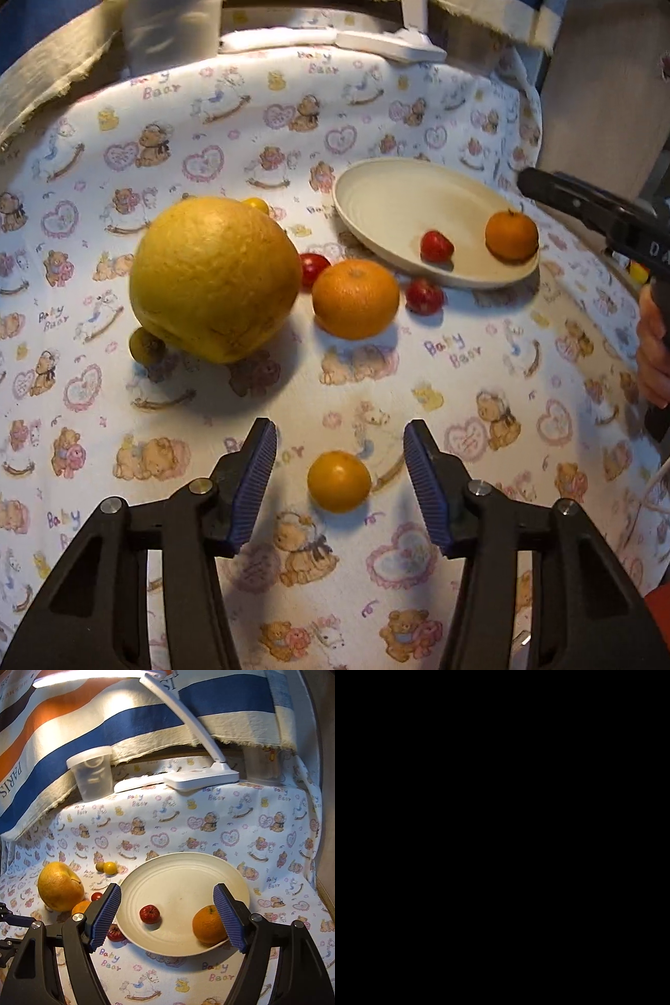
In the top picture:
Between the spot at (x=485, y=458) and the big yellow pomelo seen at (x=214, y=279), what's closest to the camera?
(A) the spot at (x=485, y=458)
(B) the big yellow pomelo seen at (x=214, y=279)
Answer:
B
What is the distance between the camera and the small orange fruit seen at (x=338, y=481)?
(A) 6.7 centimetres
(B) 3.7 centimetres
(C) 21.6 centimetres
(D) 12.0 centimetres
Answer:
D
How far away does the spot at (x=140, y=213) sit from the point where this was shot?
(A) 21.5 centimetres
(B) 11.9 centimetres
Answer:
A
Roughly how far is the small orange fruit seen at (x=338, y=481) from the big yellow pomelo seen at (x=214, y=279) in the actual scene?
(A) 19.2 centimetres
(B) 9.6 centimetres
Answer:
B
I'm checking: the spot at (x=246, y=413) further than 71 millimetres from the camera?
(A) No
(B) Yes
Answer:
B
